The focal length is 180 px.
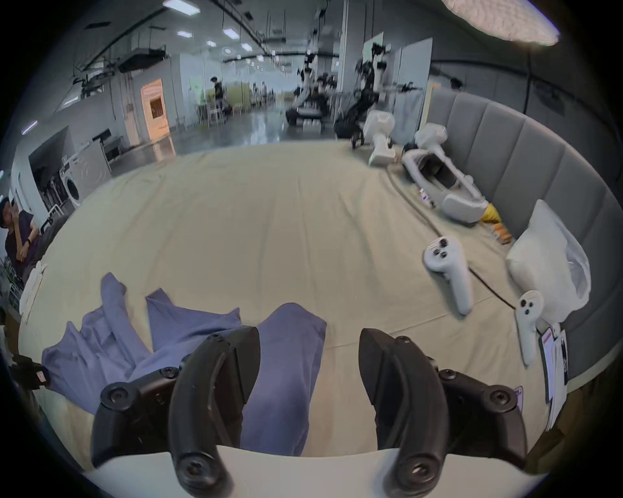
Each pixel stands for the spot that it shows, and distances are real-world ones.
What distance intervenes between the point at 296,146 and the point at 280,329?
0.666 metres

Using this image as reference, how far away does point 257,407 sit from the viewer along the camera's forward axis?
13.3 cm

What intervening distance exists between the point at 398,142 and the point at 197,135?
4298 millimetres

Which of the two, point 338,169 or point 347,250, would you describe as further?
point 338,169

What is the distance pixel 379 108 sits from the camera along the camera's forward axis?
2.743m

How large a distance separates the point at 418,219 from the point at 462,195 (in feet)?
0.466

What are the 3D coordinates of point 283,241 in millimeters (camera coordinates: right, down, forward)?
(-45, -12, 286)

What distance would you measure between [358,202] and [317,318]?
0.261m

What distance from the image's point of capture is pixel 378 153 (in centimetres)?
50.5

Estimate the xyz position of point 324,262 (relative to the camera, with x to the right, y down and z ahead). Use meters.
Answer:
(0.018, 0.018, 0.260)

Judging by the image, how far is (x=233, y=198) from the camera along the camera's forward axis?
36.9 cm

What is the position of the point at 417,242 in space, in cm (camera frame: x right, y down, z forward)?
(19.0, -1.3, 29.6)

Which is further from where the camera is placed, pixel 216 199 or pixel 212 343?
pixel 216 199

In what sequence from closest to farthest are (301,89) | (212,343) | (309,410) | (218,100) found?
(212,343)
(309,410)
(301,89)
(218,100)

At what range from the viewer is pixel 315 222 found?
32.0 cm

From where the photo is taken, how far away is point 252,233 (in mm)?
295

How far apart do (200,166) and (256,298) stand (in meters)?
0.567

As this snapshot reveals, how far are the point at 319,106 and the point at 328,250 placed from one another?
165.44 inches

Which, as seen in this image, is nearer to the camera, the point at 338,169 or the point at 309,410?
the point at 309,410

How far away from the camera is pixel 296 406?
0.449 ft

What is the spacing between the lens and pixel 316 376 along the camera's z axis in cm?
15.9

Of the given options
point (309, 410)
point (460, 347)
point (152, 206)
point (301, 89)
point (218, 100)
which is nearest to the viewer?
point (309, 410)

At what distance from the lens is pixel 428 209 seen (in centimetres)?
37.0
